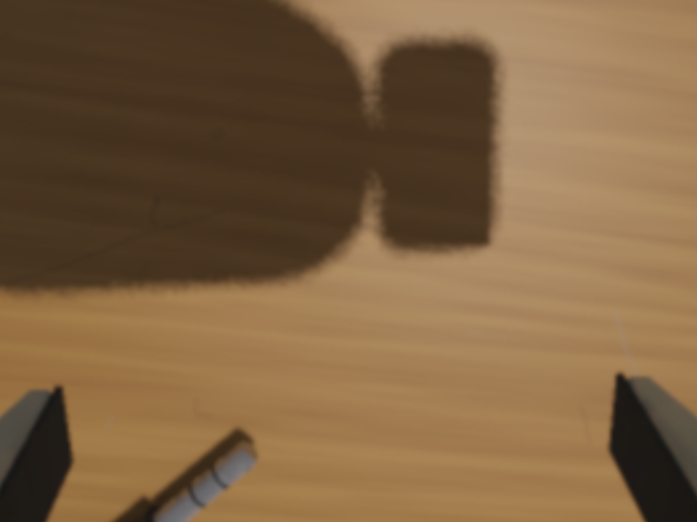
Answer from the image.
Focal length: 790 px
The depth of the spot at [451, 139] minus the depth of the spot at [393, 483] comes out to -36 mm.
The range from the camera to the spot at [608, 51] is 166 mm.
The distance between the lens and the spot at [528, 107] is 170 mm.
